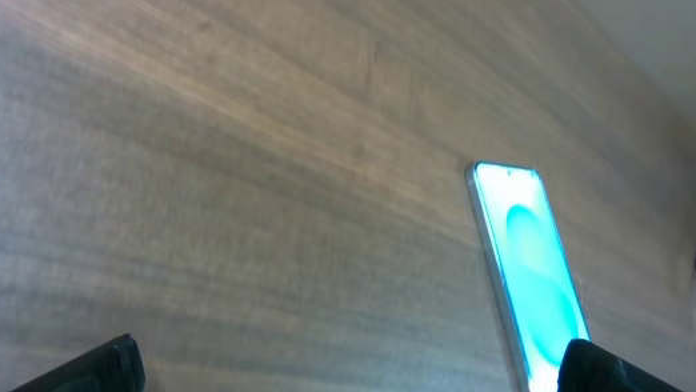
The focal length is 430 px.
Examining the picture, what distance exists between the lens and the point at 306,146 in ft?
0.623

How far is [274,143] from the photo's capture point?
180mm

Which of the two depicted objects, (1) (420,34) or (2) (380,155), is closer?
(2) (380,155)

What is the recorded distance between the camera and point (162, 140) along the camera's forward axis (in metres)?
0.152

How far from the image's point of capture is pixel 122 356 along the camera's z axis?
0.284 feet

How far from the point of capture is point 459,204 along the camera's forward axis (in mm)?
240

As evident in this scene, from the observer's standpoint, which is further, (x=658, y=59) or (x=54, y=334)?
(x=658, y=59)

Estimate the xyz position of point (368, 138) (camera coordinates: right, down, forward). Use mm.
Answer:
(10, -29, 215)

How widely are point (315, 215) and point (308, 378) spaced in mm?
63

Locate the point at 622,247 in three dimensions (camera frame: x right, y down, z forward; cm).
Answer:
(22.9, 4.3, 35.3)

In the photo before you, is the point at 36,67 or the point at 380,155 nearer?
the point at 36,67

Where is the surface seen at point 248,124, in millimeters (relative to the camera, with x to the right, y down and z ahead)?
(-40, -29, 176)

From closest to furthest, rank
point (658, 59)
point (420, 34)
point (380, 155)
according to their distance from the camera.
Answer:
point (380, 155) → point (420, 34) → point (658, 59)

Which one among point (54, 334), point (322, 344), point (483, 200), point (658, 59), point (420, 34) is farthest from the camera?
point (658, 59)

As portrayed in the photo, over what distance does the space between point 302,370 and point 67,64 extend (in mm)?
129

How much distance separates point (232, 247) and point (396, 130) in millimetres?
115

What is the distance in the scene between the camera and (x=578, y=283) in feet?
0.943

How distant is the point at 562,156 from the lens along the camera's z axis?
34.3 cm

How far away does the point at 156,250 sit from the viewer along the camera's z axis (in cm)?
13.8

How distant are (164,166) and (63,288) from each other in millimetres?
49

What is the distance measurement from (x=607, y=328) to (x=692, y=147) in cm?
50.9

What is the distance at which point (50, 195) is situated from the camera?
126 millimetres

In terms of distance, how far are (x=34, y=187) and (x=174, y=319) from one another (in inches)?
2.16
